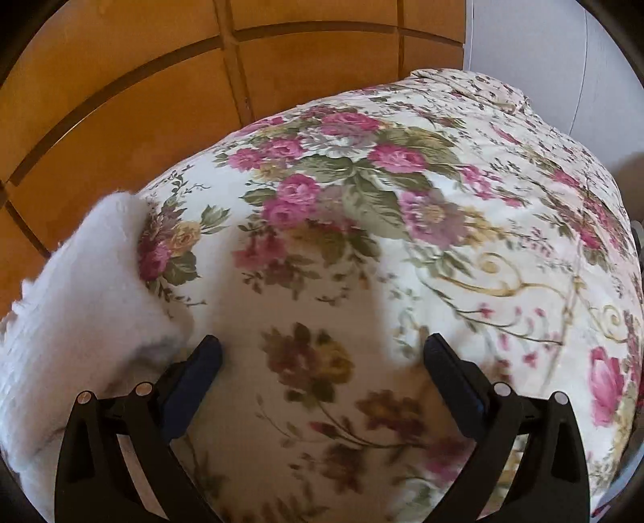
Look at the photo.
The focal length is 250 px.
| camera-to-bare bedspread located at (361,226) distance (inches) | 5.8 |
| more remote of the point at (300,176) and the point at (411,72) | point at (411,72) |
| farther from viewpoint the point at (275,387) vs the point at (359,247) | point at (359,247) |
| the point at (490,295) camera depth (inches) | 4.4 |
